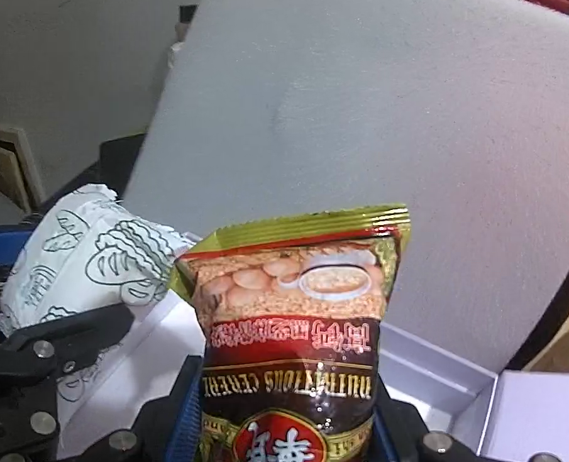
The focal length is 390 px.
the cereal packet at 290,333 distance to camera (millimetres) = 93
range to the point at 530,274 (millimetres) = 172
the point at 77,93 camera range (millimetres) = 605
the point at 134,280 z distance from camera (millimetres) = 140
